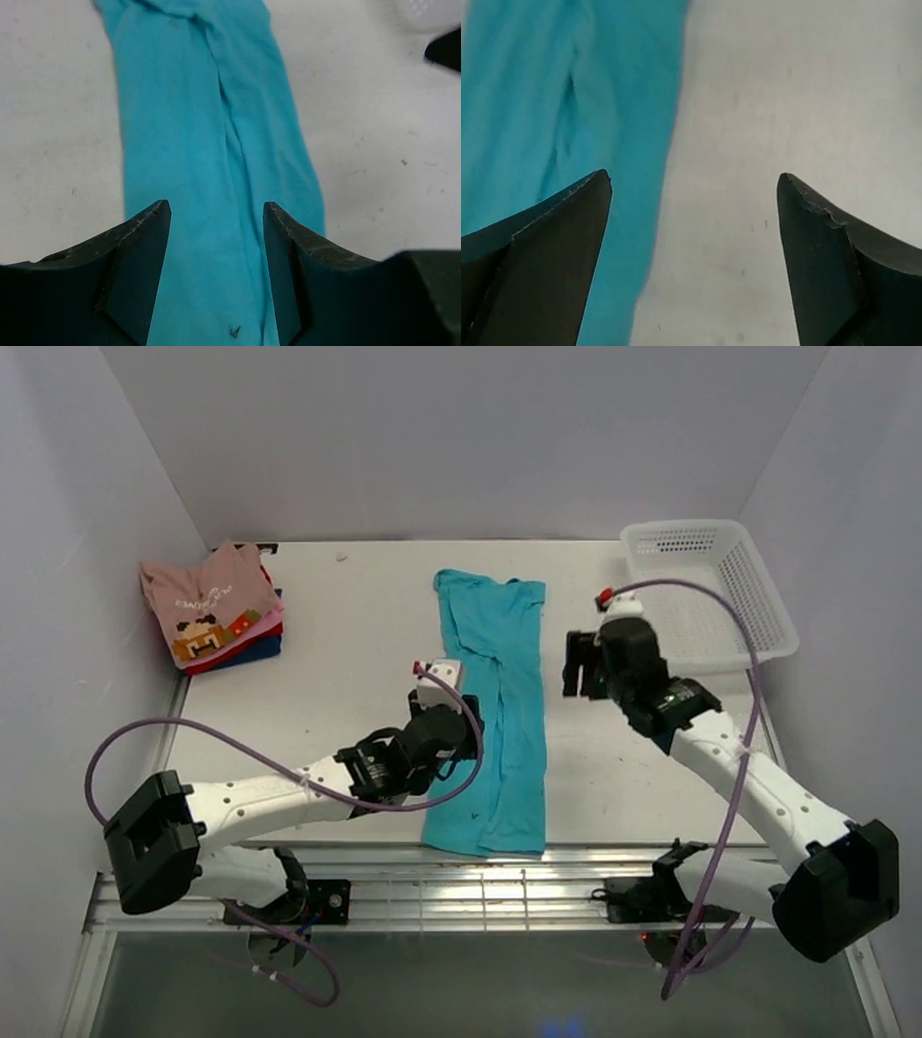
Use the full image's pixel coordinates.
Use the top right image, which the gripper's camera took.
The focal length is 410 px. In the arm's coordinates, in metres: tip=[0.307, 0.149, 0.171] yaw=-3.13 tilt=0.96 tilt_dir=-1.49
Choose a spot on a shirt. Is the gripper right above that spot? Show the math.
Shirt: at (564, 38)
Spot straight below the gripper: (721, 175)
Error right in the picture ≈ -0.122 m
Error up in the picture ≈ 0.104 m
Picture right, in the arm's axes = (cos(yaw), sin(yaw)) = (cos(-3.13), sin(-3.13)) = (-1.000, -0.012)
Picture up, in the arm's axes = (-sin(yaw), cos(yaw)) = (0.012, -1.000)
Move = error right * picture right + error up * picture up = -0.122 * (-1.000, -0.012) + 0.104 * (0.012, -1.000) = (0.123, -0.103) m
Goal = tip + move = (0.307, 0.149) + (0.123, -0.103) = (0.430, 0.046) m
Distance to move = sqrt(0.123^2 + (-0.103)^2) = 0.160 m
Lined up (within 0.02 m)? 0.160 >= 0.02, so no
